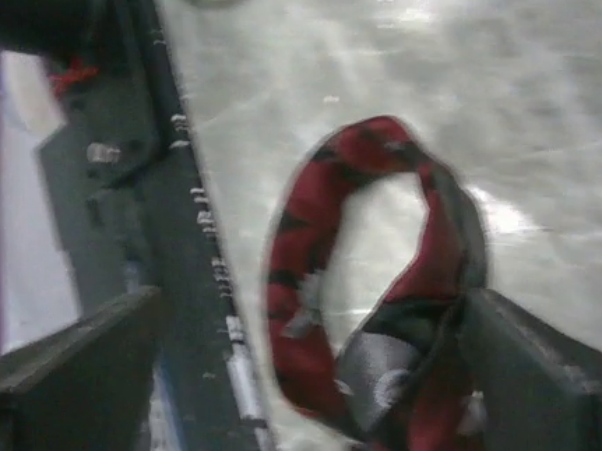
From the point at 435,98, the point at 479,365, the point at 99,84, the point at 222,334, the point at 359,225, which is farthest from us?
the point at 99,84

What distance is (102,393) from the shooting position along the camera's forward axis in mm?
112

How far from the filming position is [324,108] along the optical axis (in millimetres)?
248

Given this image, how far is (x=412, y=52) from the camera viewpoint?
8.74 inches

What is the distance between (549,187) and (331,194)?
82 millimetres

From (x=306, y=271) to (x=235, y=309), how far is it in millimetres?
57

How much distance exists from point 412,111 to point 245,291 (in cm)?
11.5

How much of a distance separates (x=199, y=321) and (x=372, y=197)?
0.116 meters

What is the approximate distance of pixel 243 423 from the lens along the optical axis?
286 millimetres

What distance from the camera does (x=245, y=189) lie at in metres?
0.279

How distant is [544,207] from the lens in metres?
0.194

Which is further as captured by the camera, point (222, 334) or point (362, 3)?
point (222, 334)

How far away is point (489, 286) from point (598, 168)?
2.11 inches

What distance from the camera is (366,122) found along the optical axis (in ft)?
0.718

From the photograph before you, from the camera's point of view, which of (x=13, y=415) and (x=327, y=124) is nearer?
(x=13, y=415)

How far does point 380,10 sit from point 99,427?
0.591 ft

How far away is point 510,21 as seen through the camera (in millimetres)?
198

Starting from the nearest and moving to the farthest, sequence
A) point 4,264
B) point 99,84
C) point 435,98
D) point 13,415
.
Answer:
point 13,415, point 435,98, point 99,84, point 4,264

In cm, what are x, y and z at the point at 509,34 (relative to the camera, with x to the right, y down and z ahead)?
(7.0, -6.4, 19.9)

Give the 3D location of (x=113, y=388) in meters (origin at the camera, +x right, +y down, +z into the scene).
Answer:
(-0.035, 0.031, 0.117)

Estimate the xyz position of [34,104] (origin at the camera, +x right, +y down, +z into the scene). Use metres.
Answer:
(-0.164, -0.075, 0.383)

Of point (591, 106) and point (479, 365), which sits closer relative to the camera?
point (479, 365)

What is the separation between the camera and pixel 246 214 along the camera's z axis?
279 millimetres
